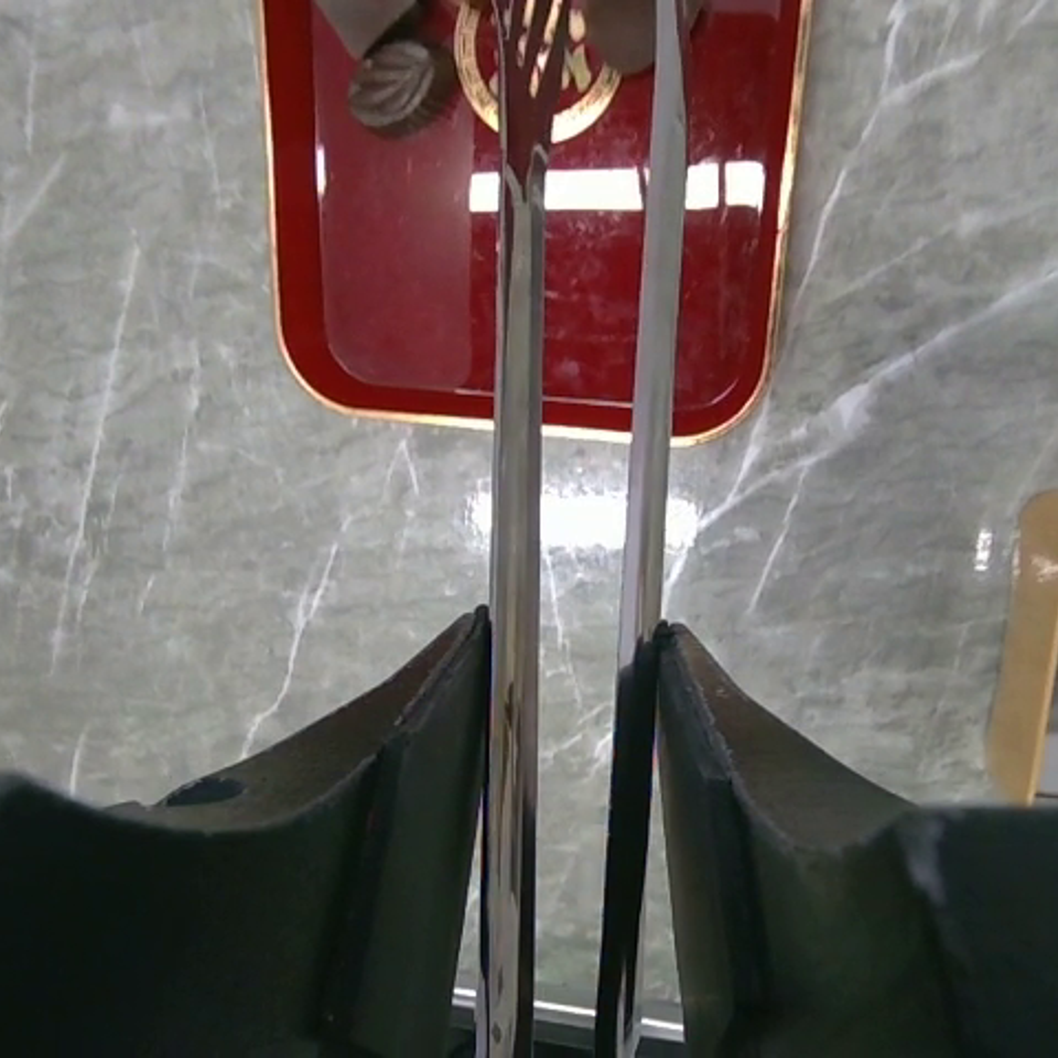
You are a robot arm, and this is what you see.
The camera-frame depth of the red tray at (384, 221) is 11.6 inches.
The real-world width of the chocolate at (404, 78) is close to 1.1 inches.
